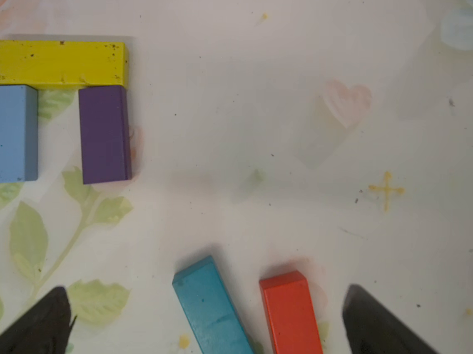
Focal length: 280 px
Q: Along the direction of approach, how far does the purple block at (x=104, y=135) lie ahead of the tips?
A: approximately 102mm
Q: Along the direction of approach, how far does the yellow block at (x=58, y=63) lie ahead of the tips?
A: approximately 125mm
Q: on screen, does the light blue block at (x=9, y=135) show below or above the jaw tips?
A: above
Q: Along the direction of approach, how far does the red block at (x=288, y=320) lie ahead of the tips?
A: approximately 49mm
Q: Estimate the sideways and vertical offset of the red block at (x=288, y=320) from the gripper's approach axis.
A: right: 52mm / down: 91mm
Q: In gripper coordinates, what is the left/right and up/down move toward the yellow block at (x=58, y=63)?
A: left: 100mm / up: 44mm
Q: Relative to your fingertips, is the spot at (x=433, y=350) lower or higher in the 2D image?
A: lower
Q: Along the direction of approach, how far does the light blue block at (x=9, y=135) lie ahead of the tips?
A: approximately 100mm
